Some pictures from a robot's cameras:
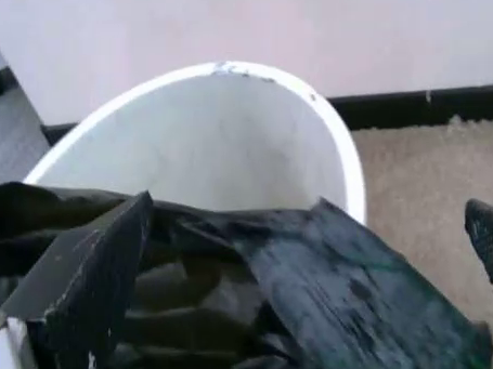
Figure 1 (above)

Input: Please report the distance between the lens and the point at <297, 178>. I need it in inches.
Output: Roughly 11.6 inches.
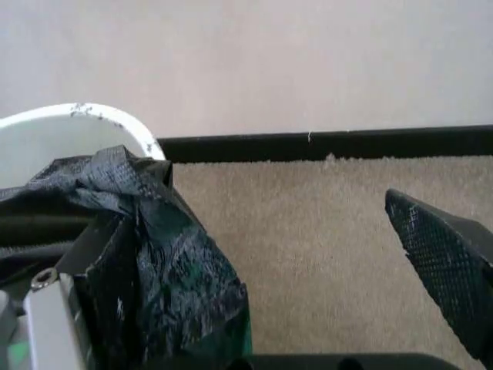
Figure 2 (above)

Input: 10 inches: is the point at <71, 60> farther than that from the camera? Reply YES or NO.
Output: YES.
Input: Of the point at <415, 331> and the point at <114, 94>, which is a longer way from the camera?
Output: The point at <114, 94>.
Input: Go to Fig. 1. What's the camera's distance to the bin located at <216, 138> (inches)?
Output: Roughly 12.1 inches.
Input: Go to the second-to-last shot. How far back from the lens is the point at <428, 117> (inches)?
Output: Roughly 22.8 inches.
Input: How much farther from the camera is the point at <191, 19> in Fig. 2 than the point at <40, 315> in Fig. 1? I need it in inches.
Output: 13.7 inches.
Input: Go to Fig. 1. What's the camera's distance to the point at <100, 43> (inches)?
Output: Roughly 23.3 inches.
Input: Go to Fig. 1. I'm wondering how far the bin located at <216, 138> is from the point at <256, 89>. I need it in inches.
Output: Roughly 1.9 inches.
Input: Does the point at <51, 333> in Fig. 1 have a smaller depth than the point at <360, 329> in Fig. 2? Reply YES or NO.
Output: YES.
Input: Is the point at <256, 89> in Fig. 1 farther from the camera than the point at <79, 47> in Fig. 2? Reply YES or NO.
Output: NO.
